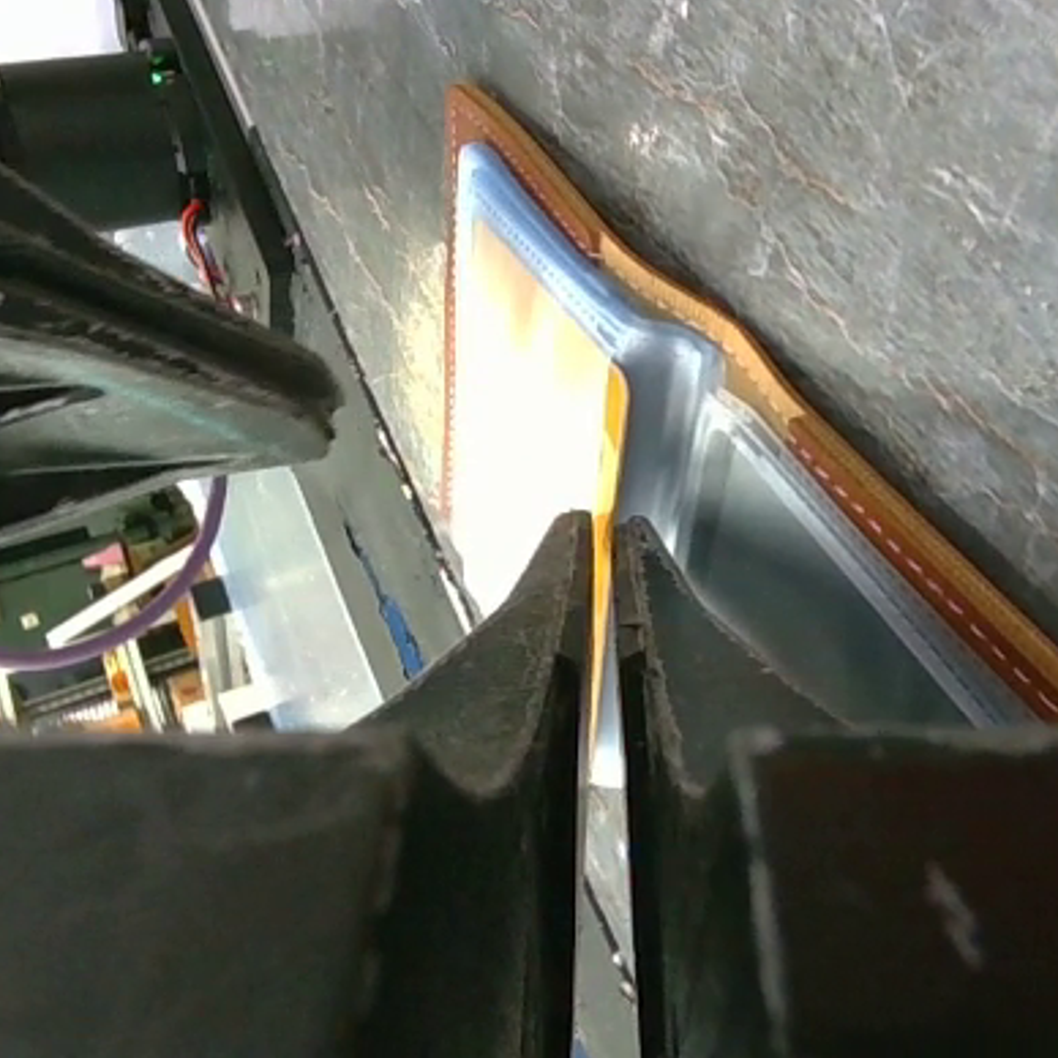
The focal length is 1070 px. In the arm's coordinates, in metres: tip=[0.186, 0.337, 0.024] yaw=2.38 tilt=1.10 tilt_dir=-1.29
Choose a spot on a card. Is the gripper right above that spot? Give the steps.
Card: pixel (533, 366)
Where the gripper would land: (691, 507)
Offset right in the image ≈ -0.029 m
Offset up in the image ≈ 0.014 m
Image right, in the arm's axes = (cos(yaw), sin(yaw)) = (cos(2.38), sin(2.38)) = (-0.724, 0.690)
Image up, in the arm's axes = (-sin(yaw), cos(yaw)) = (-0.690, -0.724)
Move = offset right × image right + offset up × image up = -0.029 × (-0.724, 0.690) + 0.014 × (-0.690, -0.724) = (0.011, -0.030) m
Goal = tip + move = (0.186, 0.337) + (0.011, -0.030) = (0.197, 0.307) m
Distance to move = √(0.011² + (-0.030)²) = 0.032 m
Lined up (within 0.02 m)? 0.032 ≥ 0.02, so no
